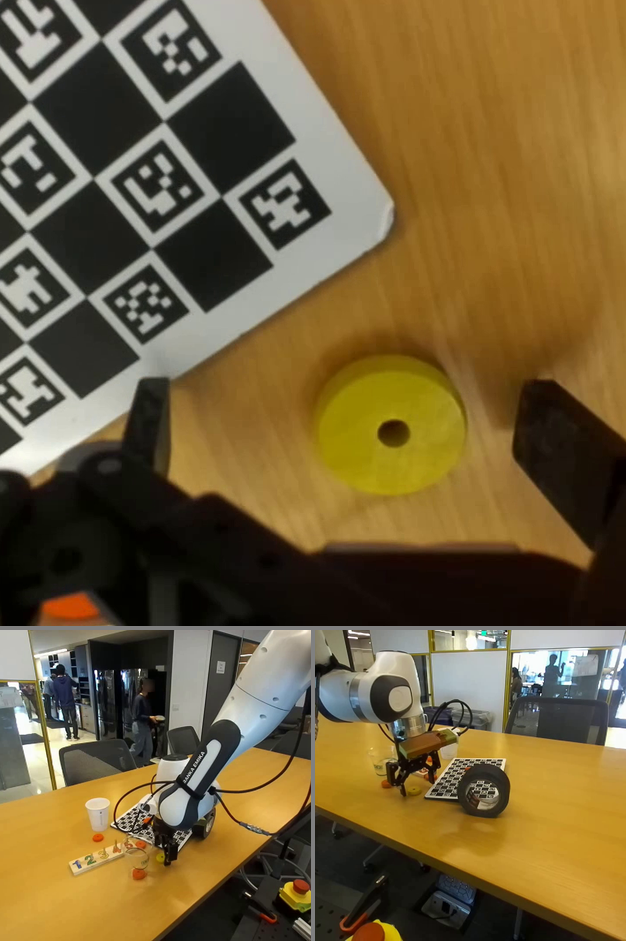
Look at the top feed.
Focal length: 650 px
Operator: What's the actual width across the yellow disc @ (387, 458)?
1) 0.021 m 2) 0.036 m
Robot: 2
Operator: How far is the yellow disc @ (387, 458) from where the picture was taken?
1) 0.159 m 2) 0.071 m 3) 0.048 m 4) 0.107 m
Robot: 1
